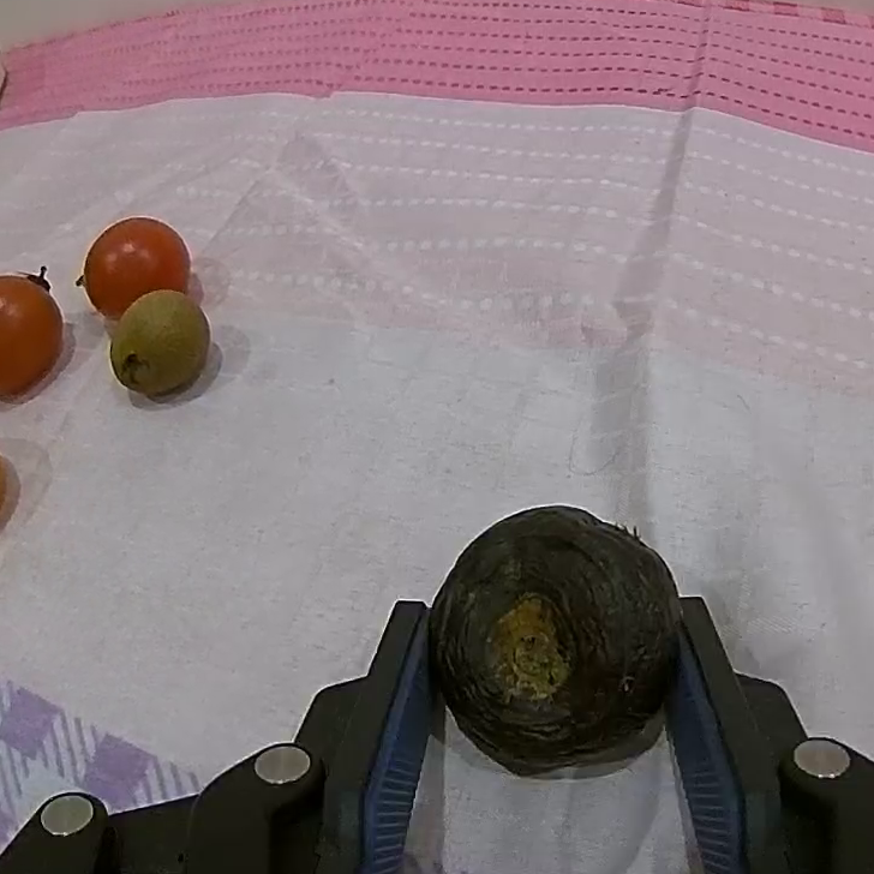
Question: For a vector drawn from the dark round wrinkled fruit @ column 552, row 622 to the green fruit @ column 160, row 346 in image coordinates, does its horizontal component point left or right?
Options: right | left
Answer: left

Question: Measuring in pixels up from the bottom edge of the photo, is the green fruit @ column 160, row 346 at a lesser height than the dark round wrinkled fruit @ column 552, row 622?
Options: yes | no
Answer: no

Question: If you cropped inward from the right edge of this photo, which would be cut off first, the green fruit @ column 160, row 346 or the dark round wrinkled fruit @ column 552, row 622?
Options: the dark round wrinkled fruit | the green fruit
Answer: the dark round wrinkled fruit

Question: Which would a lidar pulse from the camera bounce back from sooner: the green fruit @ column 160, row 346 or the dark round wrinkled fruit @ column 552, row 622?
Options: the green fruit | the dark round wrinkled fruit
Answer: the dark round wrinkled fruit

